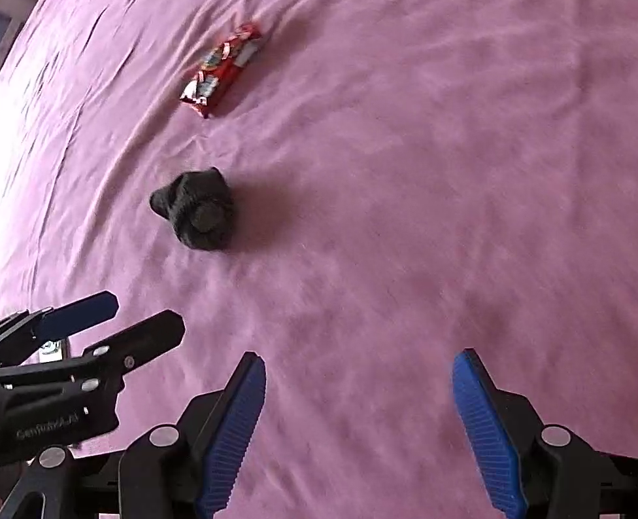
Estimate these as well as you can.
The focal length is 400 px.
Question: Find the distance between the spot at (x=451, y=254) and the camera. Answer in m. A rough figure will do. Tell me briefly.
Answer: Along the camera's viewing axis, the spot at (x=451, y=254) is 0.23 m out.

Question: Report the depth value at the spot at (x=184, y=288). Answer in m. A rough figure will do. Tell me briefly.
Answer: Along the camera's viewing axis, the spot at (x=184, y=288) is 0.32 m out.

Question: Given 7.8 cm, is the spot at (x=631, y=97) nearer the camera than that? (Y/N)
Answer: N

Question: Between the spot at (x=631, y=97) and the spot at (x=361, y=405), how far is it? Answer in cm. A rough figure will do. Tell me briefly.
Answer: The estimated distance from the spot at (x=631, y=97) to the spot at (x=361, y=405) is 27 cm.

